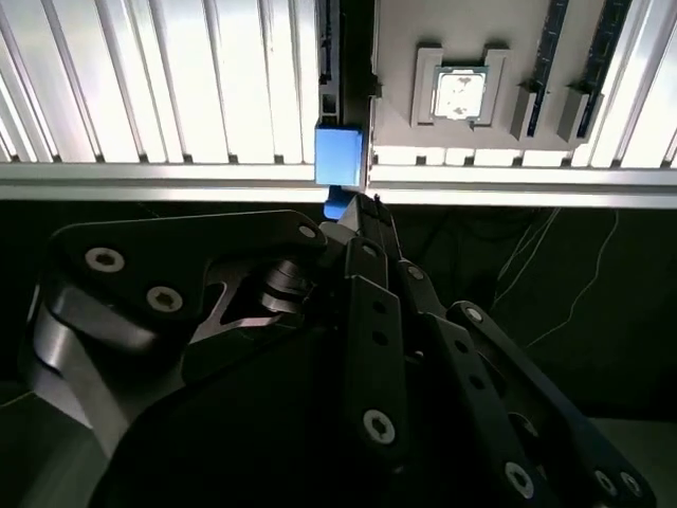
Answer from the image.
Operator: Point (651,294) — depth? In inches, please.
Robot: 57.4 inches
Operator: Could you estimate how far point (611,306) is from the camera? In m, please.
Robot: 1.495 meters
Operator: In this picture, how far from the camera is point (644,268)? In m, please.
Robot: 1.399 meters
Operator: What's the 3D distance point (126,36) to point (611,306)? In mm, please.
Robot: 1689 millimeters
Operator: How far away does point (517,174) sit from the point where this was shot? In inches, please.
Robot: 13.8 inches
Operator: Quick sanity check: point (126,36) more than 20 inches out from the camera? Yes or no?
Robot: no
